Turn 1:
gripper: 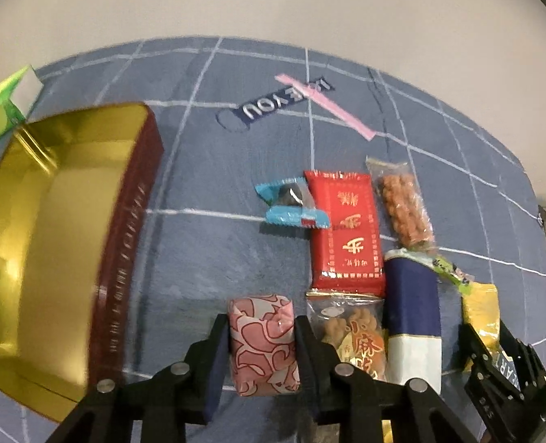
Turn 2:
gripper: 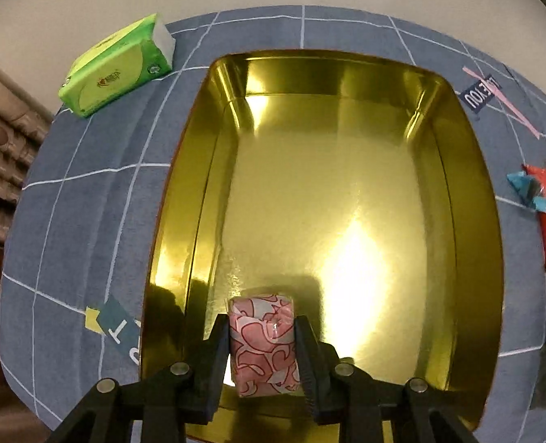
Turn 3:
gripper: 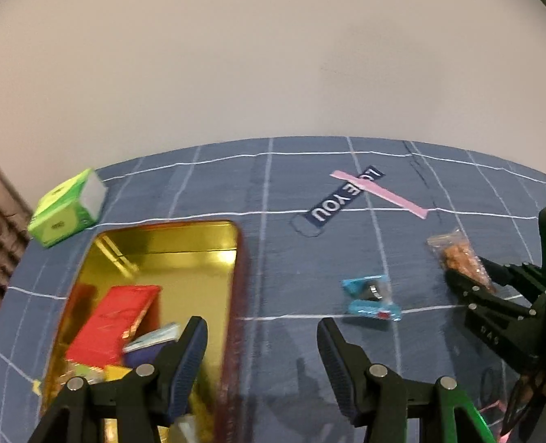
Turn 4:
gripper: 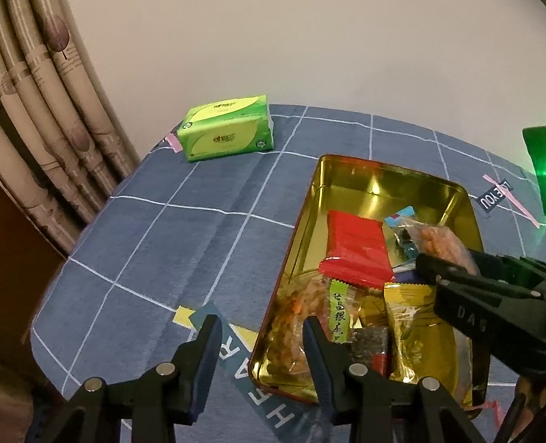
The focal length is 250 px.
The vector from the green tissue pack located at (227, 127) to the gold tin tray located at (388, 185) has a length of 8.8 inches.
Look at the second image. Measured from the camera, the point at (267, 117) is 7.3 inches away.
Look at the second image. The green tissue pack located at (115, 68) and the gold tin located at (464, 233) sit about 13.5 inches from each other.
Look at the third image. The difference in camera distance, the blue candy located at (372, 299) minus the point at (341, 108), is -7.0 inches.
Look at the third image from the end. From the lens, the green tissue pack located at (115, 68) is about 7.5 inches away.
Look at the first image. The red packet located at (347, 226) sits 7.4 inches from the camera.
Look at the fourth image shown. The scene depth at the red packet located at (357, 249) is 7.4 inches.
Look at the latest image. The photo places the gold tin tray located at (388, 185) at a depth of 10.5 inches.
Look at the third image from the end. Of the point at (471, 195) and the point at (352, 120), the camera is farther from the point at (352, 120).
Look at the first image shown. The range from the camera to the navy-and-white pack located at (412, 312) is 5.9 inches.
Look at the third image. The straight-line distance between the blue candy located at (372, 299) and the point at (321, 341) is 3.9 inches.
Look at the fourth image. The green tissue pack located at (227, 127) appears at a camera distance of 12.9 inches.
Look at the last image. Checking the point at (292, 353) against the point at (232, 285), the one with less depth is the point at (292, 353).
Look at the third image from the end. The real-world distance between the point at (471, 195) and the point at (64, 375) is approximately 13.6 inches.
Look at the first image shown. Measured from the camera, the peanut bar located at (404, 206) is 8.0 inches away.
